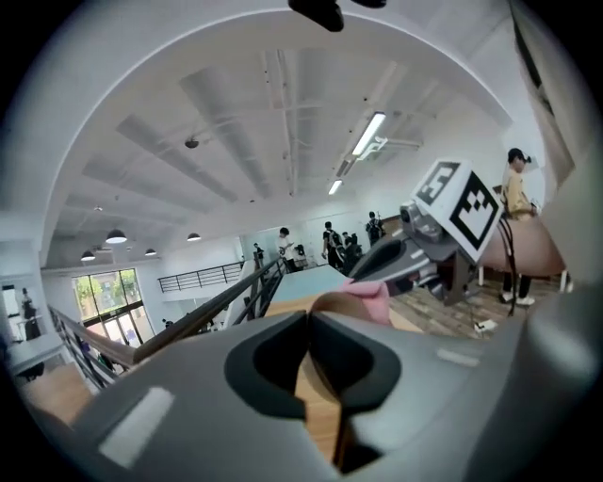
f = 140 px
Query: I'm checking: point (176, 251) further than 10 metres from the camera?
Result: Nope
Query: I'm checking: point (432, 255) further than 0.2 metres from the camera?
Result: Nope
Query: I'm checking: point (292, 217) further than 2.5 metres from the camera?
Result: Yep
